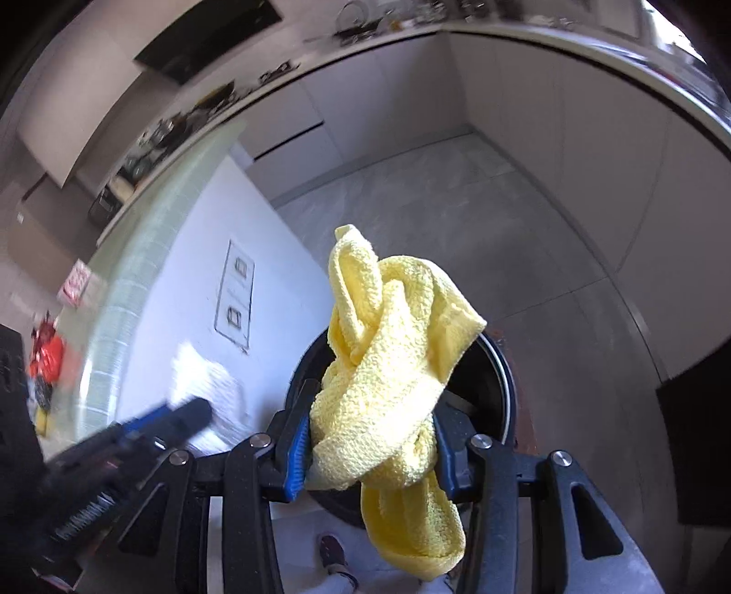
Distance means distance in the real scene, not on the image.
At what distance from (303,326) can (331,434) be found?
0.568 meters

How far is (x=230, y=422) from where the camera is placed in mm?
306

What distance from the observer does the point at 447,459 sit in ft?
0.238

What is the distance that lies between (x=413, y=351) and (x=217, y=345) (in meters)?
0.339

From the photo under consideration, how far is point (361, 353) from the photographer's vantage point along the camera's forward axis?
9.6cm

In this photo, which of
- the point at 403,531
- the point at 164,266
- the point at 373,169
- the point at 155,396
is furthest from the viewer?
the point at 373,169

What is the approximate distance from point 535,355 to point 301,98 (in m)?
1.630

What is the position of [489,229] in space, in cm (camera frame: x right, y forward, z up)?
(52.1, 108.2, 36.4)

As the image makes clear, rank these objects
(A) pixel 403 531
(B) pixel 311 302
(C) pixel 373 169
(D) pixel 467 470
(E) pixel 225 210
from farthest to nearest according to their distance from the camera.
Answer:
(C) pixel 373 169
(B) pixel 311 302
(E) pixel 225 210
(A) pixel 403 531
(D) pixel 467 470

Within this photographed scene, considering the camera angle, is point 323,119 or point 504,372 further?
point 323,119

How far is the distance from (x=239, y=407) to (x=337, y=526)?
0.718m

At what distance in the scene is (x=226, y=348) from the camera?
359 millimetres

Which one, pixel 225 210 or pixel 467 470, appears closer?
pixel 467 470

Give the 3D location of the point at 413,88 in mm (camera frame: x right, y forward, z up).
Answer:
(254, 1190, 1271)

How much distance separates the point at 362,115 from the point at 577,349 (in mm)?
1570

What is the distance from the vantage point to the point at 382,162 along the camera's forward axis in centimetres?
160.6

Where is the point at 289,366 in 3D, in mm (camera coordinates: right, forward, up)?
(-147, 507, -98)

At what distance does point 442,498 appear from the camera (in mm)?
91

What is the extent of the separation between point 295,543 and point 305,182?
1943 millimetres

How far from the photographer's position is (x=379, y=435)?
0.252ft

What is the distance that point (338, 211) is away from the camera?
4.947 feet

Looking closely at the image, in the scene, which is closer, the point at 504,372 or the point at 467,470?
the point at 467,470

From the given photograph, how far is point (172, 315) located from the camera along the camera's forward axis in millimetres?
272
